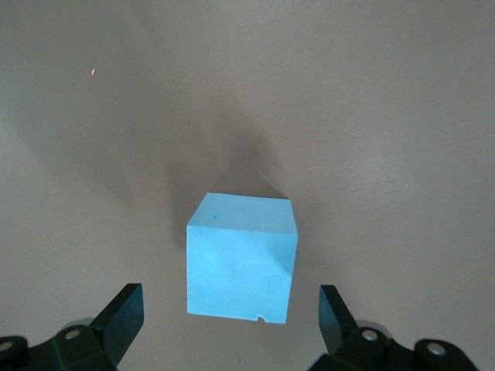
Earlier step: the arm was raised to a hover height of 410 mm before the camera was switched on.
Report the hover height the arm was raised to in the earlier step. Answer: 410 mm
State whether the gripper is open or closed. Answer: It is open.
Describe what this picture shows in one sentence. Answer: A light blue block sits on a plain grey surface, with the two black fingers of a gripper reaching in from the bottom corners.
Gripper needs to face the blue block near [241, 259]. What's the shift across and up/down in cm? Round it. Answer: right: 1 cm, up: 2 cm
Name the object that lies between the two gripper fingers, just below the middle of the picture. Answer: It is a light blue block.
